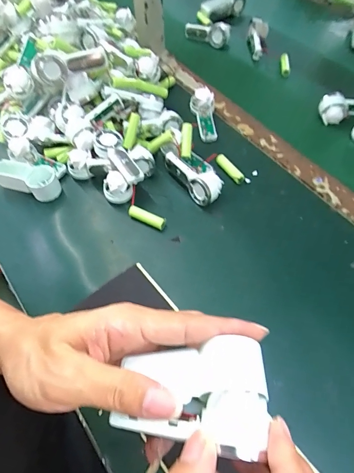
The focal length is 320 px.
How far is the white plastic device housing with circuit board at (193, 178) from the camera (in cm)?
45.4
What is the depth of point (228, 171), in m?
0.464
